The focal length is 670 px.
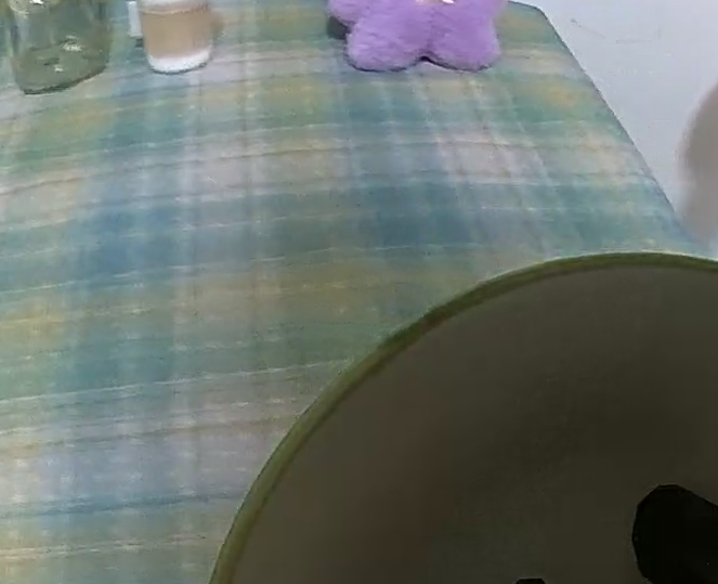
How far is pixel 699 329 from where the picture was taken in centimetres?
9.7

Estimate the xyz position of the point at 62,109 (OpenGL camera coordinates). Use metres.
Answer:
(-0.220, 0.144, -0.454)

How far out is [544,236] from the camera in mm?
382

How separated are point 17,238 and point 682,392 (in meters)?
0.373

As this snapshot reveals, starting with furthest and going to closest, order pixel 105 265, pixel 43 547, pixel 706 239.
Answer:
pixel 706 239 > pixel 105 265 > pixel 43 547

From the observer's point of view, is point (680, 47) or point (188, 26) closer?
point (188, 26)

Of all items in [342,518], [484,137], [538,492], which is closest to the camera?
[342,518]

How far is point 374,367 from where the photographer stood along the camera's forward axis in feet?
0.283

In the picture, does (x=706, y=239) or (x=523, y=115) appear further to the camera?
(x=706, y=239)

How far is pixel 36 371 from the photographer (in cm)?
30.5

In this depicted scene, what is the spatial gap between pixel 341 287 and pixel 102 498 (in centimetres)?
15.9

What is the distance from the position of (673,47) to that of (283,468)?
75.6 centimetres

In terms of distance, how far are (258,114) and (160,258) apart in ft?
0.470

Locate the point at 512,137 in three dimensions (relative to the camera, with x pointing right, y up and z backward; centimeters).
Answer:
(10.4, 11.0, -44.6)

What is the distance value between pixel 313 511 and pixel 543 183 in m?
0.367

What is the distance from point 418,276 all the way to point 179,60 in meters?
0.272

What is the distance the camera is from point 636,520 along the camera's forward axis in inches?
4.39

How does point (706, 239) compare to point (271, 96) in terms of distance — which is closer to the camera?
point (271, 96)

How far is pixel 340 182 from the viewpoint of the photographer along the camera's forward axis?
40.1 centimetres

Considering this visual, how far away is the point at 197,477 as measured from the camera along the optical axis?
0.896 feet

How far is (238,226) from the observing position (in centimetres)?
37.3

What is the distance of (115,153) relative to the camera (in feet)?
1.369

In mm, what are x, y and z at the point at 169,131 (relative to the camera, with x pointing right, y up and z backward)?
(-128, 112, -434)
